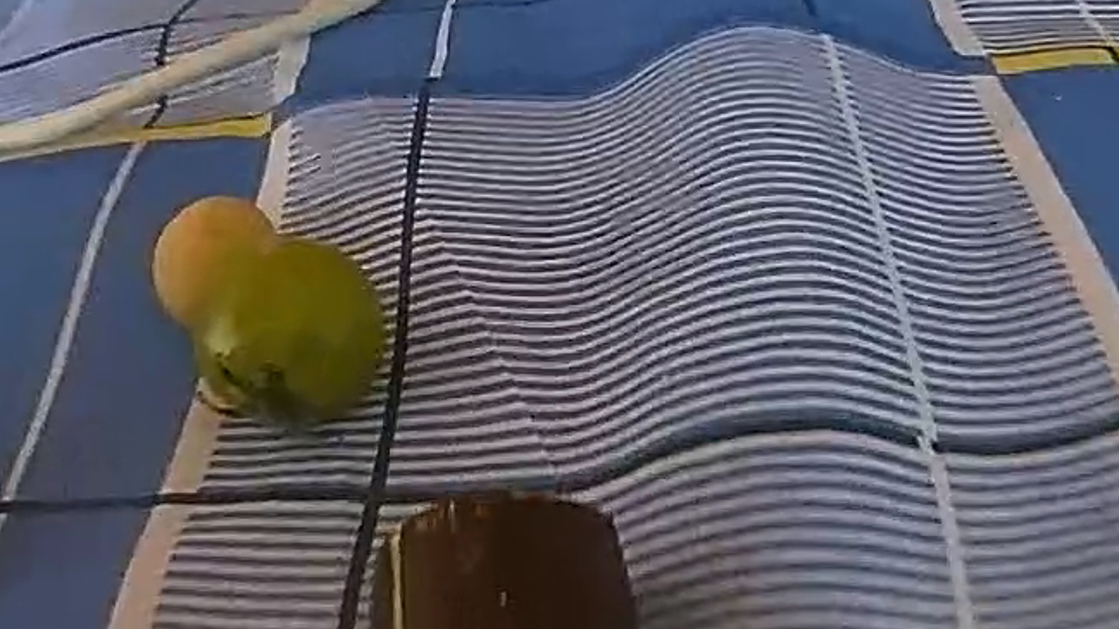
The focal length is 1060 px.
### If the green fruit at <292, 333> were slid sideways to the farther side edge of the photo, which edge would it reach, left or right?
right

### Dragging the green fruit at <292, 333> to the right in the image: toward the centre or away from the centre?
toward the centre

